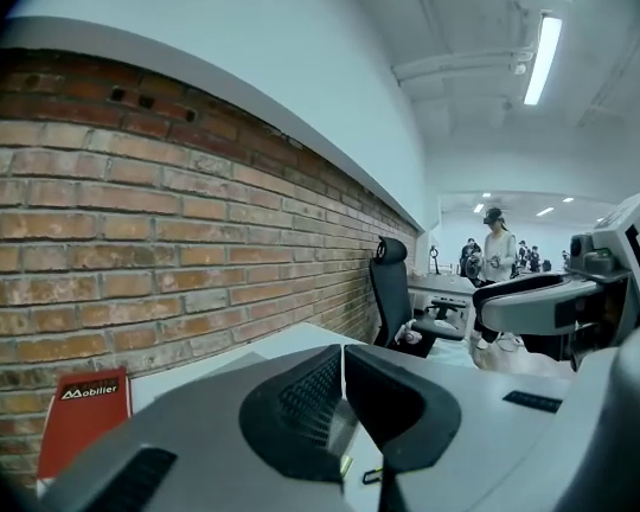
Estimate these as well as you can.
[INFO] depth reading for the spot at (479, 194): 208.2 cm.
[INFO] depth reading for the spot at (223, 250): 44.7 cm.
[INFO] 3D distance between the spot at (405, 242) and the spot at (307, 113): 184.0 cm.
